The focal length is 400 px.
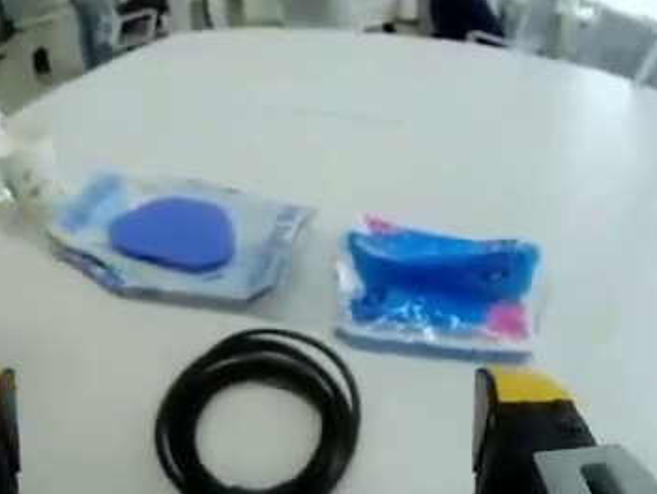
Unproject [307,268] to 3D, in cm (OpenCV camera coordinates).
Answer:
(-1.5, 1.6, 29.4)

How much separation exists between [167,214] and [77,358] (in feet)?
0.48

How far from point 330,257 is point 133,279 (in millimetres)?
148

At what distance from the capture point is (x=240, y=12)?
145.55 inches

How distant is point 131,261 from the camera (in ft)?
0.93

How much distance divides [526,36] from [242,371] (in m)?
2.71

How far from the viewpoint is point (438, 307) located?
251 millimetres

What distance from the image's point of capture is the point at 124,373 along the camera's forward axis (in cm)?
21.3

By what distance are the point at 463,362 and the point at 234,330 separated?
0.481 ft

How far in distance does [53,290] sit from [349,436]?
0.24m

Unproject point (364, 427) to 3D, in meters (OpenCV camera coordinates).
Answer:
(0.023, 0.098, 0.201)

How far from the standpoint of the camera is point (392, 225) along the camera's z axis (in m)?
0.31

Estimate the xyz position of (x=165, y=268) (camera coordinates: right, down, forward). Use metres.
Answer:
(-0.122, 0.018, 0.283)

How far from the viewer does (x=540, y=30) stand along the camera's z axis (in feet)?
6.88

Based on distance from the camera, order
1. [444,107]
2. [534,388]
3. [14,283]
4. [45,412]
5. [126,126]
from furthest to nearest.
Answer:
[444,107] → [126,126] → [14,283] → [45,412] → [534,388]

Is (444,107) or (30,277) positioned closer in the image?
(30,277)

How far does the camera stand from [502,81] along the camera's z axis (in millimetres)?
679

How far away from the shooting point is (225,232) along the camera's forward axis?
30.4 centimetres

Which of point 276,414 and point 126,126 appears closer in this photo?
point 276,414

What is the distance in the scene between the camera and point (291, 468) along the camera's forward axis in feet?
0.59

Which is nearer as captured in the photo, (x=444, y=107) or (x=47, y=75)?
(x=444, y=107)

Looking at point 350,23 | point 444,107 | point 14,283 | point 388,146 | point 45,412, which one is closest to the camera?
point 45,412

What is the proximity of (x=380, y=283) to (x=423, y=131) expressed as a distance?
0.29 metres
